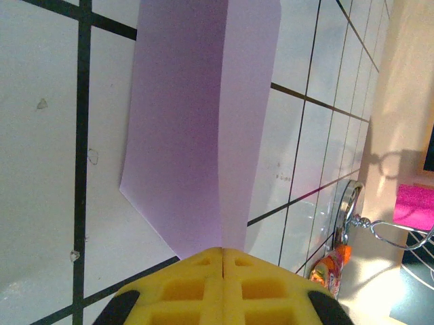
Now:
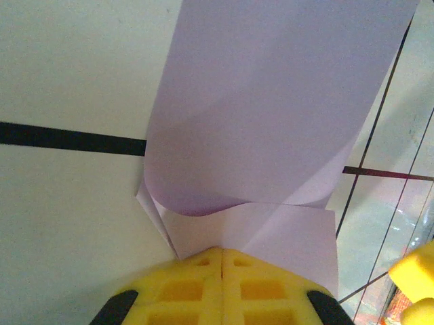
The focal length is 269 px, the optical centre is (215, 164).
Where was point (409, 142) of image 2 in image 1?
[279, 183]
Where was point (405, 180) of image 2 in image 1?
[287, 208]
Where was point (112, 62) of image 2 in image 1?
out of view
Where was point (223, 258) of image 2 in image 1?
on the gripper
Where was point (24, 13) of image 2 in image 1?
out of view
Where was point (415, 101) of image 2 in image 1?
[274, 154]
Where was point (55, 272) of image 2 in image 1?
out of view
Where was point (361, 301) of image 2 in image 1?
hidden
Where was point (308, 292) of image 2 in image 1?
on the gripper
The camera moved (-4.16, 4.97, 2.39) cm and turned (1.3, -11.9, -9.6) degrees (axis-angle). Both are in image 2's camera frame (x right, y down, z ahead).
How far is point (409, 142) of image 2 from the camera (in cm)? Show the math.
Match in image 1: (279, 183)
Lens distortion: small
Corrected for the turn = (279, 183) rotated by (-1.3, 11.9, 9.6) degrees = (337, 207)
Shift in x = 337 - 409 = -72 px
Pixels from centre = 337 - 215 = 122 px
Depth = (focal length * move right - pixels from centre * move ahead) / shift = (269 * (-4.16) - 122 * 2.39) / (-72) = (-1119.04 - 291.58) / (-72) = -1410.62 / (-72) = 19.6 cm
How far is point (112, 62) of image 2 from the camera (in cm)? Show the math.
Match in image 1: out of view, so can't triangulate
Depth ≈ 5.5 cm
